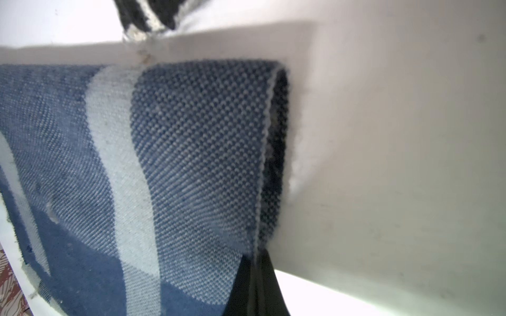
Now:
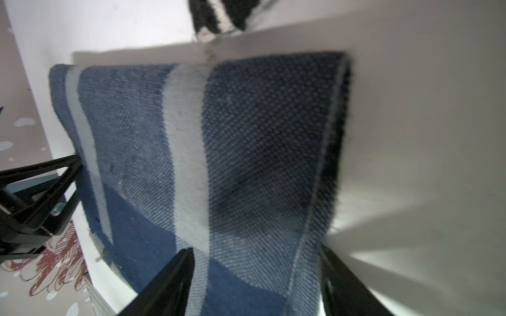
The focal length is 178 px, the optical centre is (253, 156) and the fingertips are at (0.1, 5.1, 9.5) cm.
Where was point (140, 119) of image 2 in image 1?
[66, 130]
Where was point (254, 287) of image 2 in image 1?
[212, 305]
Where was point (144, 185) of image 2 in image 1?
[79, 205]
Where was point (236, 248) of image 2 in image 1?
[189, 267]
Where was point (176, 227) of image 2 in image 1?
[120, 251]
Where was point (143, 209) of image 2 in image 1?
[80, 233]
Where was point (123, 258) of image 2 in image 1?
[65, 291]
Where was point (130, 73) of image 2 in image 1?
[47, 75]
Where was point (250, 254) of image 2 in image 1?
[205, 269]
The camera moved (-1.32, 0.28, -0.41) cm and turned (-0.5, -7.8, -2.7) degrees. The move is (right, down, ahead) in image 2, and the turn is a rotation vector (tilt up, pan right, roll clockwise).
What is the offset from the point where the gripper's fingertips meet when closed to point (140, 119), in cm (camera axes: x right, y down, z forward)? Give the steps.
Same point in image 1: (66, 130)
Lens distortion: small
Without the rotation = (66, 130) rotated by (0.5, 7.8, 2.7) degrees = (112, 124)
Parallax in x = 112 - 140 = -28 px
Pixels from centre = 112 - 253 = -141 px
Depth = (focal length * move right - pixels from centre * move ahead) / parallax = (178 * (-1.32) - (-141) * (-0.41)) / (-28) = (-234.96 - 57.81) / (-28) = -292.77 / (-28) = 10.5 cm
Right of the camera ~ -6.7 cm
Down from the camera ~ -2.0 cm
From the fingertips = (right, down, depth) - fingertips = (-6.7, -2.0, 10.5) - (0.1, 5.1, 9.5) = (-6.8, -7.1, 1.0) cm
Between the fingers? no
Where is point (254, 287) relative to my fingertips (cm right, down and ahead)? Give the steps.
Same point in image 1: (212, 305)
Lens distortion: small
Without the rotation = (212, 305) rotated by (0.5, 7.8, 2.7) degrees = (230, 297)
Parallax in x = 230 - 254 = -24 px
Pixels from centre = 230 - 253 = -23 px
Depth = (focal length * move right - pixels from centre * move ahead) / parallax = (178 * (-1.32) - (-23) * (-0.41)) / (-24) = (-234.96 - 9.43) / (-24) = -244.39 / (-24) = 10.2 cm
Right of the camera ~ 0.1 cm
Down from the camera ~ 7.1 cm
From the fingertips = (right, down, depth) - fingertips = (0.1, 7.1, 10.2) - (0.1, 5.1, 9.5) = (0.0, 2.0, 0.7) cm
Between the fingers? no
